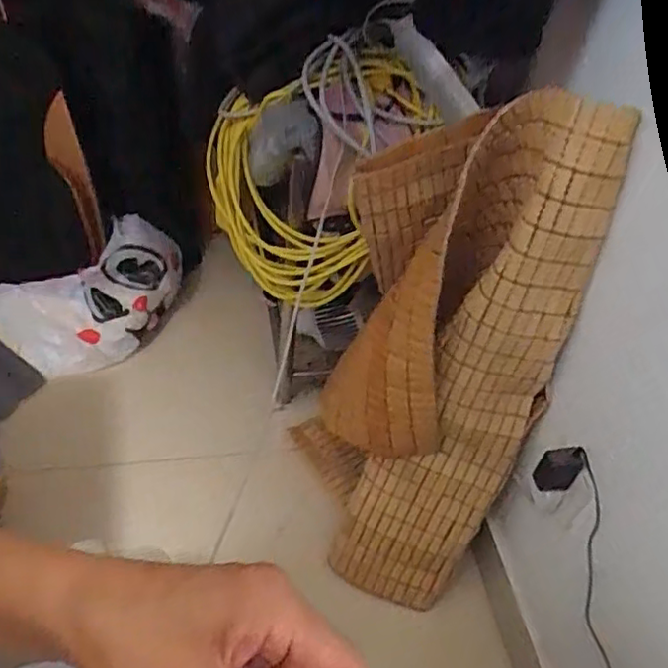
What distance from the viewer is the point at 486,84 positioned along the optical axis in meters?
0.87

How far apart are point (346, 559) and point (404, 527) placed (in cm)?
11.9

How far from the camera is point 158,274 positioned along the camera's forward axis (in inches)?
52.91

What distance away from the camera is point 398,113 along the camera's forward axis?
90.6 centimetres

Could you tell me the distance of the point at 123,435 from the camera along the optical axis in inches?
48.72

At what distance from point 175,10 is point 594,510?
43.66 inches

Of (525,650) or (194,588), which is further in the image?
(525,650)

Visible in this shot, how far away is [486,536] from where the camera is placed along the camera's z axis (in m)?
0.96

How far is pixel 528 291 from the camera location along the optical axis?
734 mm

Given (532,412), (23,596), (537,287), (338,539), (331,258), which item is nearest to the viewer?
(23,596)

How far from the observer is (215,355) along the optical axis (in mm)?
1299

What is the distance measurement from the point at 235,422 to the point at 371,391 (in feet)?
1.39

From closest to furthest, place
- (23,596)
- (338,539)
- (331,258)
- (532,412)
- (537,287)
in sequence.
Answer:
(23,596), (537,287), (532,412), (331,258), (338,539)

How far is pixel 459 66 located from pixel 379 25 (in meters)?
0.15

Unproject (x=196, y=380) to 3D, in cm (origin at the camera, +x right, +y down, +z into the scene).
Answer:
(-27.2, 9.3, 127.2)

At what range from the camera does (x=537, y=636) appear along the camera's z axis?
913 millimetres

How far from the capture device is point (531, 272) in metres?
0.72

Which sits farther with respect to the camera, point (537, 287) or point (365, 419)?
point (365, 419)

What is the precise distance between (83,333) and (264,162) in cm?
58.1

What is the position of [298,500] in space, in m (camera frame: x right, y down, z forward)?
(-0.064, 0.304, 1.177)

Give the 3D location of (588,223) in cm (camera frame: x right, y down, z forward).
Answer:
(27.6, -11.9, 69.9)

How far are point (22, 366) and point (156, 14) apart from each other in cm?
69.2
